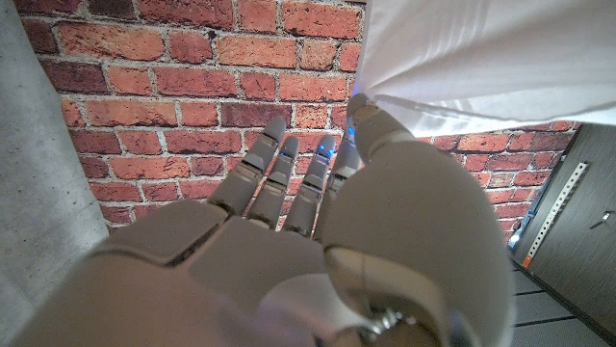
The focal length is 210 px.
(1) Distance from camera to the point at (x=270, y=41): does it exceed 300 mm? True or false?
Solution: True.
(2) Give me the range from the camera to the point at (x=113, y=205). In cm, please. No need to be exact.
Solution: 62 cm.
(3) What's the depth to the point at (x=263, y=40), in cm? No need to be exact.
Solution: 50 cm.
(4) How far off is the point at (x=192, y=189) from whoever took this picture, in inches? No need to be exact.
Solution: 25 in.
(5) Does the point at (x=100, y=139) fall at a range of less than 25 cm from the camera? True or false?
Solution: False.
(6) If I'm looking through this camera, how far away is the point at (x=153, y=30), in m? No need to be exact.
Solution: 0.47 m.
